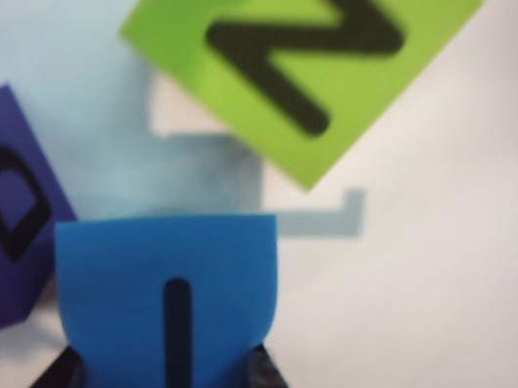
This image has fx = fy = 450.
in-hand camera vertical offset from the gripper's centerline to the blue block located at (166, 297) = 7 millimetres up.
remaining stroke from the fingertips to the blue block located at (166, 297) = 9 millimetres.
